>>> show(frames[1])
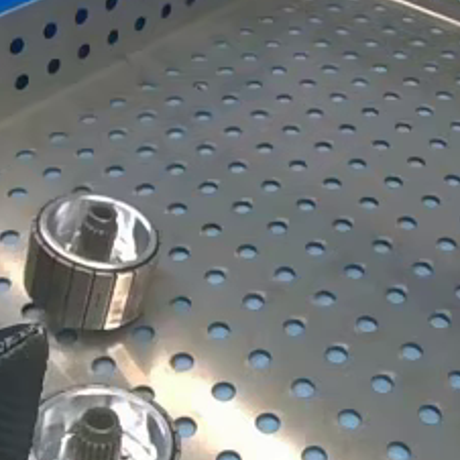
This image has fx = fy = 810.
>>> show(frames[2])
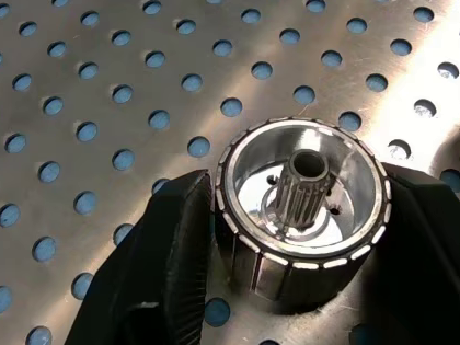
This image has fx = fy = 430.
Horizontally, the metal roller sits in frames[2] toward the right.
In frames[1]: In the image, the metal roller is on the left.
